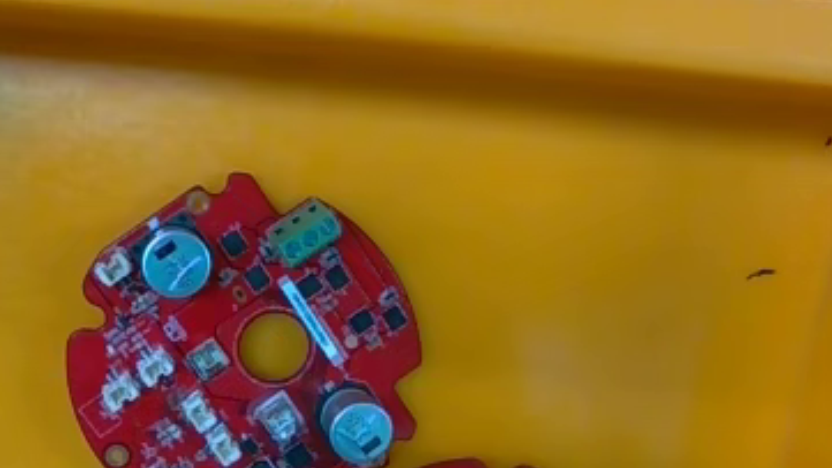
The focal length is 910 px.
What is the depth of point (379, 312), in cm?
24.0
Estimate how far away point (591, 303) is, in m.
0.243
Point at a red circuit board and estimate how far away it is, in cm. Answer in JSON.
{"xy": [132, 390], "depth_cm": 23.3}
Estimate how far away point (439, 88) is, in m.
0.226
